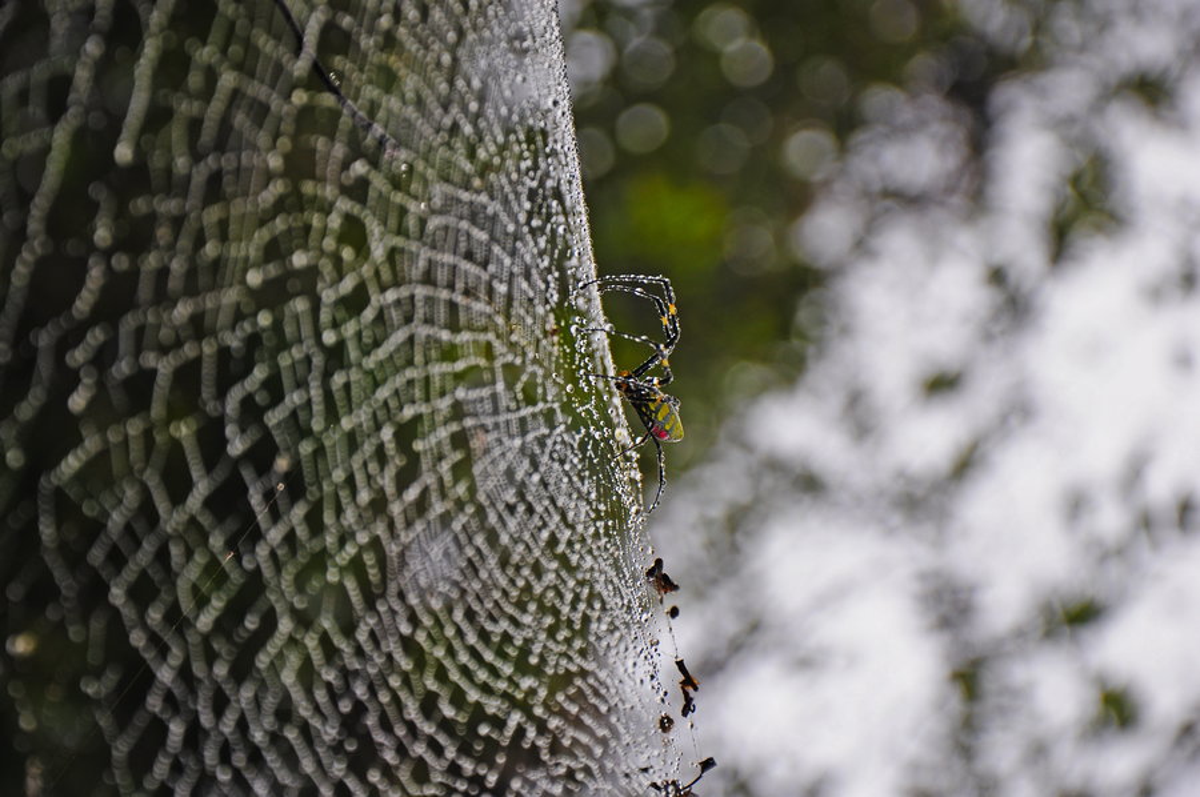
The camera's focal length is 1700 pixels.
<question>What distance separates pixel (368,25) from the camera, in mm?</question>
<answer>~190 mm</answer>
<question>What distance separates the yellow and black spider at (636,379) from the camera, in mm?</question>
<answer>~215 mm</answer>
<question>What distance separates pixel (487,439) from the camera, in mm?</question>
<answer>~260 mm</answer>
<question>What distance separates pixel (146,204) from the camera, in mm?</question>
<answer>~152 mm</answer>
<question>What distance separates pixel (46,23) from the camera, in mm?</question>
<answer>~141 mm</answer>
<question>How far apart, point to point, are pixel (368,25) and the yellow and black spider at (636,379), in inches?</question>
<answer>~2.2 in</answer>
